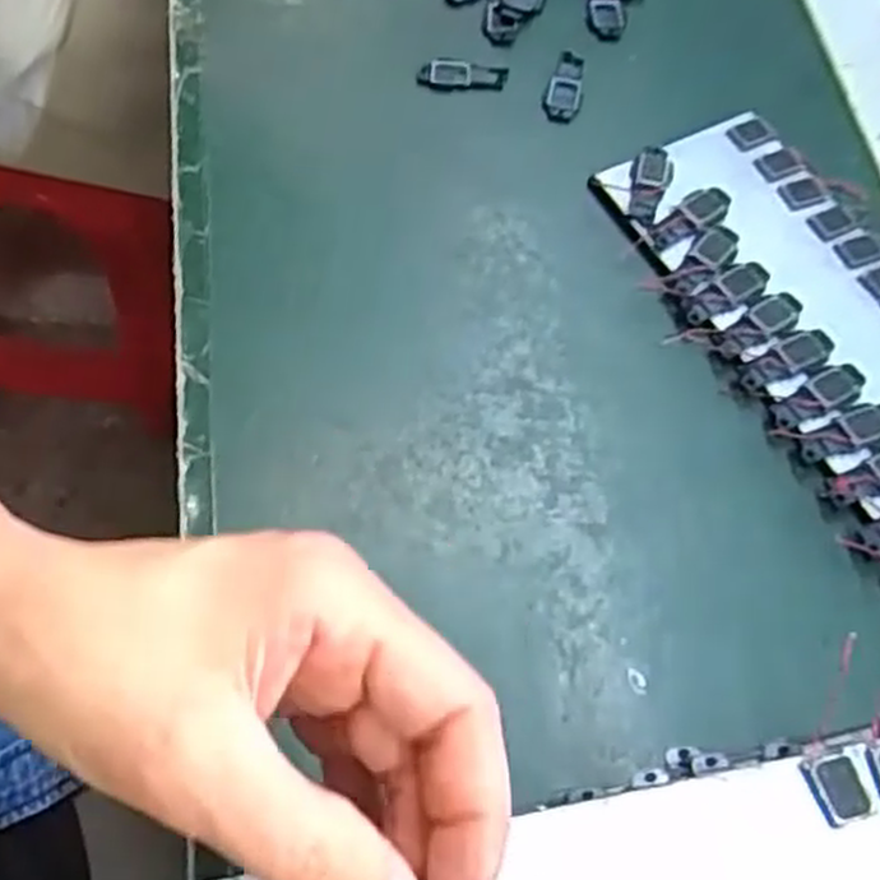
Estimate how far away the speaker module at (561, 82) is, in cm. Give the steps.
Edge pixels: (578, 55), (553, 121)
Real size ≈ 3.2 cm
Apparent size = √((578 - 553)² + (121 - 55)²) = 71 px
Focal length ≈ 990 px
Distance from the camera = focal length · real size / apparent size = 990 · 3.2 / 71 = 44.6 cm
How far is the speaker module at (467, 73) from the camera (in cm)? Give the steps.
Edge pixels: (417, 73), (506, 80)
Real size ≈ 4.1 cm
Apparent size = √((506 - 417)² + (80 - 73)²) = 89 px
Distance from the camera = focal length · real size / apparent size = 990 · 4.1 / 89 = 45.6 cm
